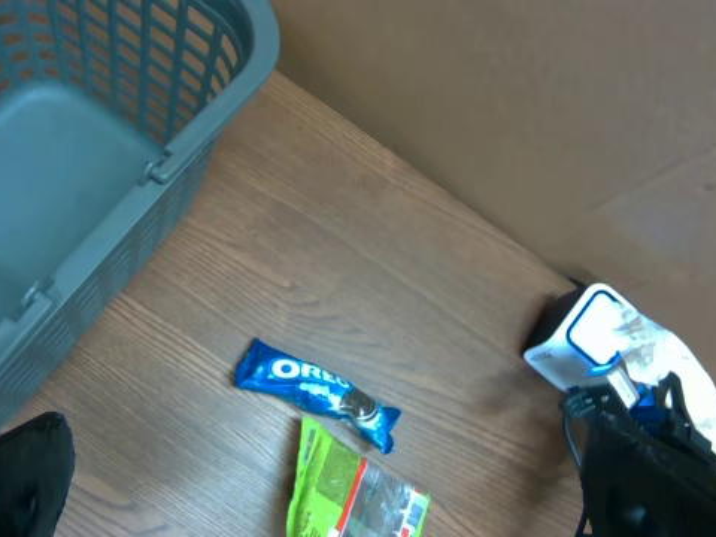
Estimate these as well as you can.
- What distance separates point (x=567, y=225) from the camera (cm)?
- ~67.2 centimeters.
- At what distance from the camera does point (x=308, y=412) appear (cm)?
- ~54.3 centimeters.
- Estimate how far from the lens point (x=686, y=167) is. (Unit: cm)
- ~52.9 centimeters.
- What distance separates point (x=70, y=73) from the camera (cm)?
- ~51.1 centimeters.
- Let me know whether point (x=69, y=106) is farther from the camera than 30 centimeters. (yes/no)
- Yes.
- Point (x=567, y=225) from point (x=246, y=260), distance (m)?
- ~0.428 meters.
